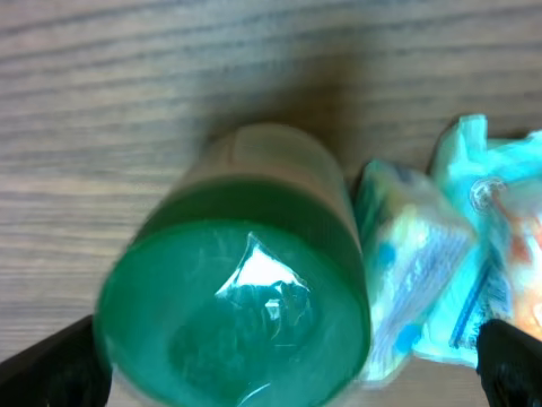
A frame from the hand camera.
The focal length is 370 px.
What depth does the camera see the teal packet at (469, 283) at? 0.143 m
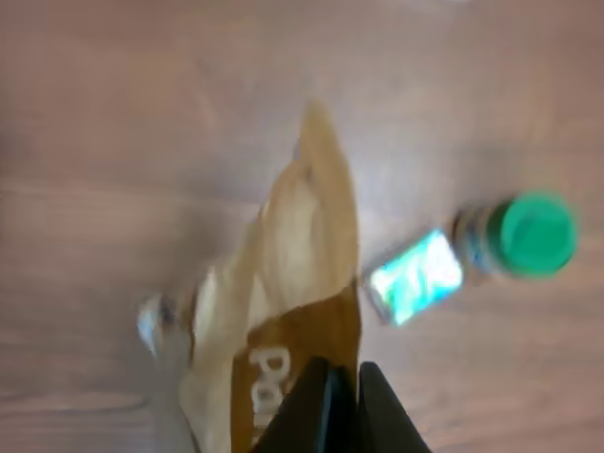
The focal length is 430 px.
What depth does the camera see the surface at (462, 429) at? 0.374 m
